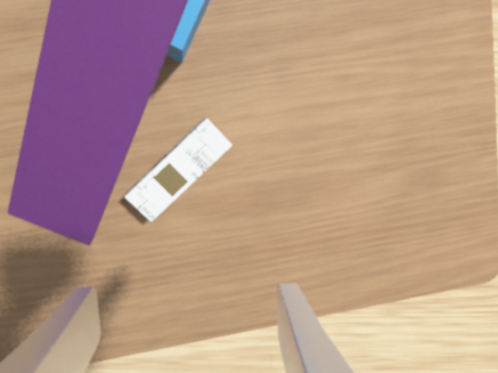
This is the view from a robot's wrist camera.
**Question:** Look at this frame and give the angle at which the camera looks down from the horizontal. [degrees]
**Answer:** 73

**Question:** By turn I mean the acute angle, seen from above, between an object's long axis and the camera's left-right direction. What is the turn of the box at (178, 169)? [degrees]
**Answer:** 42

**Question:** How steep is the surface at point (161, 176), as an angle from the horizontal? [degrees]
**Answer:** 0

